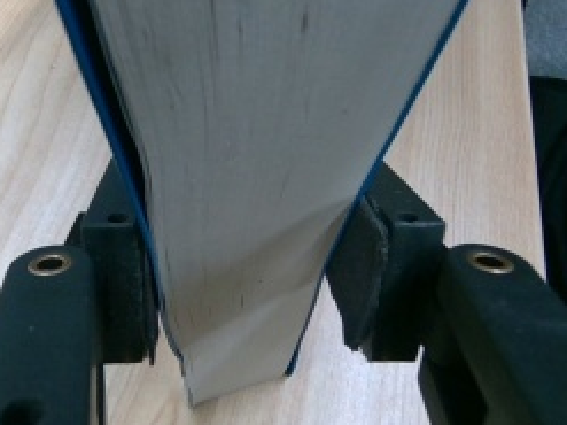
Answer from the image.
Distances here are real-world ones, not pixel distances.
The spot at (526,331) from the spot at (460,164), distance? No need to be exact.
7 inches.
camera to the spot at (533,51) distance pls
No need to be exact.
49 inches.
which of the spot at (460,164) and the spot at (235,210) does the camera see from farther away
The spot at (460,164).
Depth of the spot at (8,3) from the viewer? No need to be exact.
10 inches.
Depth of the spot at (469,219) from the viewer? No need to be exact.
9 inches.
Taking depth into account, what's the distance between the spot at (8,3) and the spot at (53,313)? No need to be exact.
11 inches.
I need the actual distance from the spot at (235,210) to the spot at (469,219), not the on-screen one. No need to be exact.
7 inches.
